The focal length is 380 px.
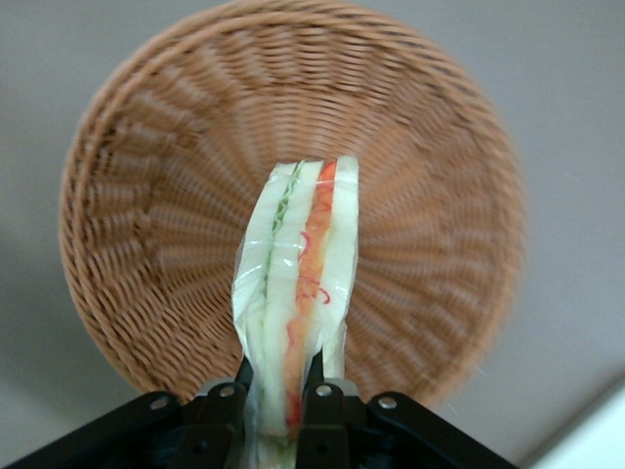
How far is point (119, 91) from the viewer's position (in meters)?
0.215

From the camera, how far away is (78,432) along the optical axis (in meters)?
0.098

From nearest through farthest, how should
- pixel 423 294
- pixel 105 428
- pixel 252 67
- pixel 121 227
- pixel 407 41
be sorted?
pixel 105 428 < pixel 407 41 < pixel 252 67 < pixel 121 227 < pixel 423 294

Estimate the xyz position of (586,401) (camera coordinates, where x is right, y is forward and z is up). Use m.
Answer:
(0.237, 0.329, -0.141)

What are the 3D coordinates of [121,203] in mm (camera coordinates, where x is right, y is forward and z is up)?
(-132, 257, 24)

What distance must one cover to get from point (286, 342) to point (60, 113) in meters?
0.253

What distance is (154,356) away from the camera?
10.62 inches

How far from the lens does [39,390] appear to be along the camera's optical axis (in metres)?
0.328

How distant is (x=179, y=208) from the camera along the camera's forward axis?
27.8 centimetres

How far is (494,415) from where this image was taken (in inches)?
13.12

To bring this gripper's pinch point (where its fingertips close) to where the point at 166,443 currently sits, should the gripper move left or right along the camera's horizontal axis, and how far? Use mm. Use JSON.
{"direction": "left", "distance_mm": 29}

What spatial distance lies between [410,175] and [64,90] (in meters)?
0.253

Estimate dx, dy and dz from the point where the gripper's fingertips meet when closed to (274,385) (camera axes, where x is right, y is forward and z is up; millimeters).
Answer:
(-2, -30, 1)

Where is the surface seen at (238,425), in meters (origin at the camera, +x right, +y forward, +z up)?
(-0.021, 0.103, -0.051)

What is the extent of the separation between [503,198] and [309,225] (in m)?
0.138

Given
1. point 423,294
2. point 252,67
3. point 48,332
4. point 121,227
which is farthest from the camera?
point 48,332

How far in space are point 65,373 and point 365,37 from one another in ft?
1.157

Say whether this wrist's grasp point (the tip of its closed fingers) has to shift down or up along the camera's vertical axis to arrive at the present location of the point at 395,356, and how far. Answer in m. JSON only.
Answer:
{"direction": "down", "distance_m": 0.036}

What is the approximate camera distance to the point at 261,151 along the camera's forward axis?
0.268m

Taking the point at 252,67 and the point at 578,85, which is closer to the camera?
the point at 252,67

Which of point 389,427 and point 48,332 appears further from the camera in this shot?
point 48,332

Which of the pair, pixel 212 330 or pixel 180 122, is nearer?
pixel 180 122

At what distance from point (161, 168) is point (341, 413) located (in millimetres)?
221

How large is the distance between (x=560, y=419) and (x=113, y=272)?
1.276 ft

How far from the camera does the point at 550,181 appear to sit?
11.11 inches

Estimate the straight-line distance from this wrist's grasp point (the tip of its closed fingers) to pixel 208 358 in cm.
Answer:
15.1

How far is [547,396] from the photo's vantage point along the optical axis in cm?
32.8
